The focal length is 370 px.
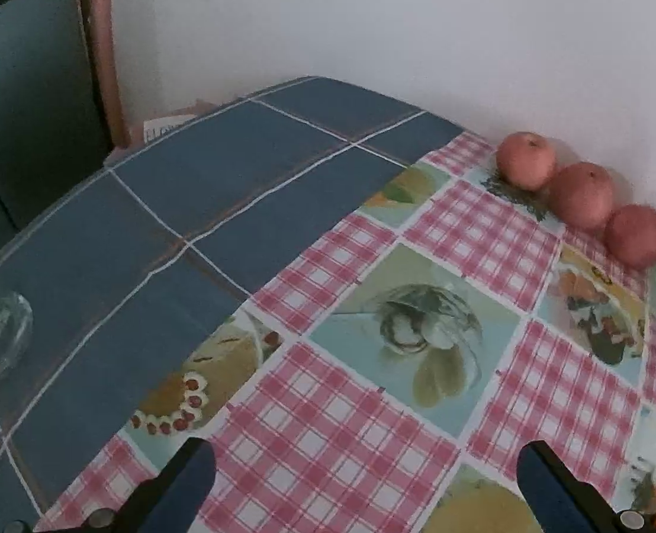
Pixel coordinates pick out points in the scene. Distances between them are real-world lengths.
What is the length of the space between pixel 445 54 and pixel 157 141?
0.390 meters

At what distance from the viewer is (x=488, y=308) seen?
9.93 inches

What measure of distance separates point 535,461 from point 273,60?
0.717 meters

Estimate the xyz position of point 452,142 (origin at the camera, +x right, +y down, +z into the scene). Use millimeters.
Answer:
(151, -163, 426)

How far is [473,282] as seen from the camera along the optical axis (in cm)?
26.8

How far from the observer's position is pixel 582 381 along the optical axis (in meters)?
0.212

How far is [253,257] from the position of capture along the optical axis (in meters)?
0.276

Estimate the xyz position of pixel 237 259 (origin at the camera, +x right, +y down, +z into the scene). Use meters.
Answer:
(-0.069, -0.007, 0.274)

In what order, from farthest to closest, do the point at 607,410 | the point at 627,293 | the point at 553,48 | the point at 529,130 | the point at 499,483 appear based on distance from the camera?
the point at 529,130
the point at 553,48
the point at 627,293
the point at 607,410
the point at 499,483

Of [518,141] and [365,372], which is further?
[518,141]

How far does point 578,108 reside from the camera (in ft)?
1.123

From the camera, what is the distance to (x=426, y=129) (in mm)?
443

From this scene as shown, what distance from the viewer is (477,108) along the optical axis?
438 millimetres

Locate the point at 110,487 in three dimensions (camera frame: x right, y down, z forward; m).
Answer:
(-0.133, 0.120, 0.156)

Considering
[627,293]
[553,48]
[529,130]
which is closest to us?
[627,293]

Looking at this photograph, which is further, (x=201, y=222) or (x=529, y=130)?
(x=529, y=130)

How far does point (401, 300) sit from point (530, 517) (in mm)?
172

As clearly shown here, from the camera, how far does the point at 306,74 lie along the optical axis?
0.585 m

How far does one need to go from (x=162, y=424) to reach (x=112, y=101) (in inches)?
53.61

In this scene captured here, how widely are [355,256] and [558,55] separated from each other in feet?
1.203

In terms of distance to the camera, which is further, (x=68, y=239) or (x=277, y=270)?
(x=68, y=239)

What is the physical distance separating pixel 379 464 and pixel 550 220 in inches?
12.19

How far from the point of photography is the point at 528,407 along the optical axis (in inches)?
7.90
